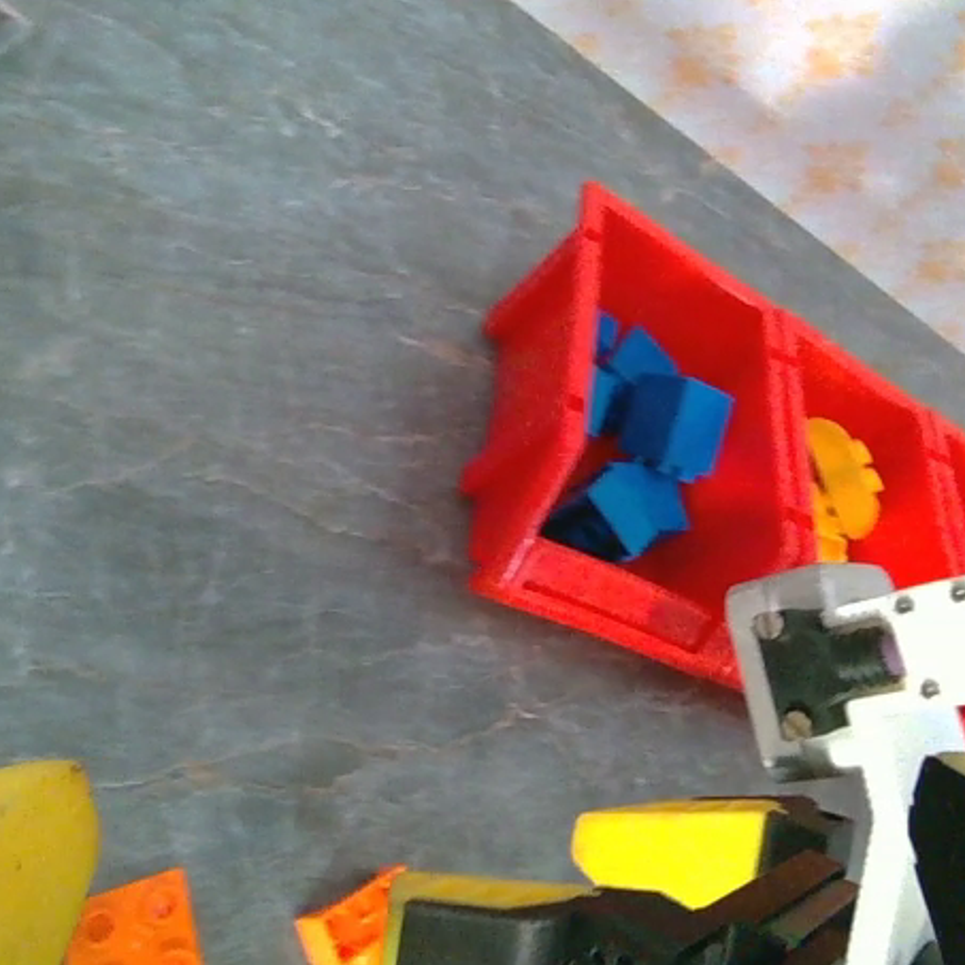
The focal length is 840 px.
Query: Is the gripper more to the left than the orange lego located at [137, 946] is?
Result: No.
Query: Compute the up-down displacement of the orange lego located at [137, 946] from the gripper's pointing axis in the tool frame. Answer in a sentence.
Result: To bring the jaws onto the orange lego located at [137, 946] vertically in the wrist view, the gripper should travel 5.2 inches down.
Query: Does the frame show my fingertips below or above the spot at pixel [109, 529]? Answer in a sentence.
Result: In the frame, the fingertips are below the spot at pixel [109, 529].
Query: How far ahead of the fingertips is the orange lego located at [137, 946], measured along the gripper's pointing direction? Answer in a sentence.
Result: Along the tool axis, the orange lego located at [137, 946] sits beyond the tool tip by 2.9 inches.
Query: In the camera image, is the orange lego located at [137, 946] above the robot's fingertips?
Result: No.
